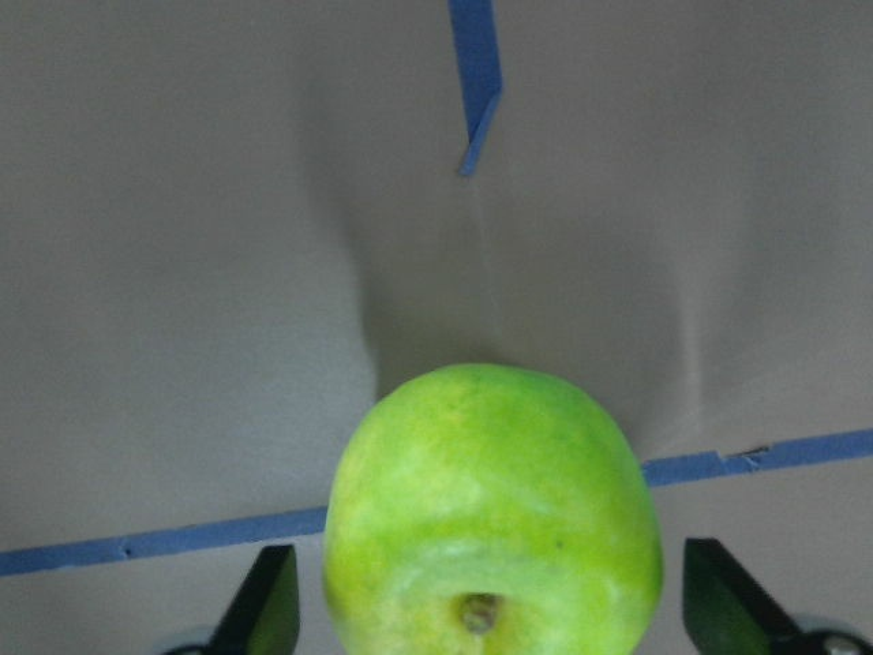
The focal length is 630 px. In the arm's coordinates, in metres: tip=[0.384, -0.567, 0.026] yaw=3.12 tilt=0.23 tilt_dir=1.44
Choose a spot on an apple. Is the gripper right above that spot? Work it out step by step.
Apple: at (493, 526)
Spot straight below the gripper: (485, 555)
Error right in the image ≈ 0.000 m
Error up in the image ≈ 0.032 m
Image right, in the arm's axes = (cos(yaw), sin(yaw)) = (cos(3.12), sin(3.12)) = (-1.000, 0.022)
Image up, in the arm's axes = (-sin(yaw), cos(yaw)) = (-0.022, -1.000)
Move = error right · image right + error up · image up = 0.000 · (-1.000, 0.022) + 0.032 · (-0.022, -1.000) = (-0.001, -0.032) m
New position = tip + move = (0.384, -0.567) + (-0.001, -0.032) = (0.383, -0.599) m
Length of the move = √((-0.001)² + (-0.032)²) = 0.032 m
Lined up (within 0.02 m)? 0.032 ≥ 0.02, so no
